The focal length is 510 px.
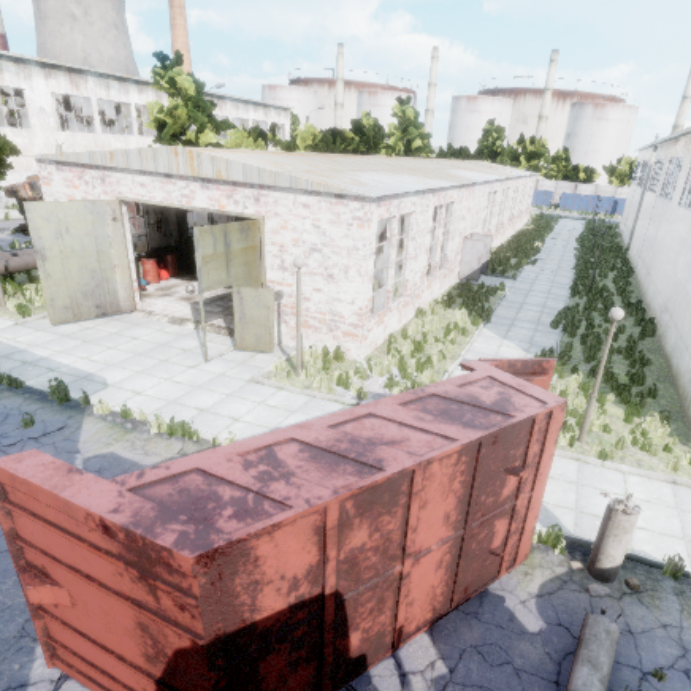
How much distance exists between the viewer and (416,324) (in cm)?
1905

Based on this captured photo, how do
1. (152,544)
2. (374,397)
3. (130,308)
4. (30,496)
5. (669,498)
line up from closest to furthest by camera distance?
1. (152,544)
2. (30,496)
3. (669,498)
4. (374,397)
5. (130,308)

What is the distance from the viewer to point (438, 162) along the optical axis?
36.6 metres

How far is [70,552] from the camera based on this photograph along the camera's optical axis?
5158 mm

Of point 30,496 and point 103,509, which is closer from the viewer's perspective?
point 103,509

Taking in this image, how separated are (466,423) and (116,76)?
5164cm

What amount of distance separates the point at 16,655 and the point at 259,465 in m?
4.50

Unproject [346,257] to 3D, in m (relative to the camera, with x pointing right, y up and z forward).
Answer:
(0.10, 2.57, 15.58)

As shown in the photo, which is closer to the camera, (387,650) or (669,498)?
(387,650)

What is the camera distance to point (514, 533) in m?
7.62

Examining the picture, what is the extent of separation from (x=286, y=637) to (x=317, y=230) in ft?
40.6

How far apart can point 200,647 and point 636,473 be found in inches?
398

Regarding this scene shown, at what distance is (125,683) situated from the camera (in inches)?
219

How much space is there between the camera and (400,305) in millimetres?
19271

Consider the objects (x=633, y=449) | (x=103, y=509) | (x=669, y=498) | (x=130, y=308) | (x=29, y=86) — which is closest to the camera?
(x=103, y=509)

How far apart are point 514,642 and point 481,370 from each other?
4092 mm

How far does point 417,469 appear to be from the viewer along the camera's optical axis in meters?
5.50

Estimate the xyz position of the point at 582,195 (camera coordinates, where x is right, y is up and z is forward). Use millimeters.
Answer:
(33855, 21061, 71698)

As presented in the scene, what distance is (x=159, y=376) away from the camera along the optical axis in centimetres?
1479

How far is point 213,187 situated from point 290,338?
518cm

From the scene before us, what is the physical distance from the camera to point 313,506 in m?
4.72

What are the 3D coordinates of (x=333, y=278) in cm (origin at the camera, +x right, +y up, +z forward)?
(-29, 200, 1597)

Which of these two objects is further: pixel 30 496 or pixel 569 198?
pixel 569 198
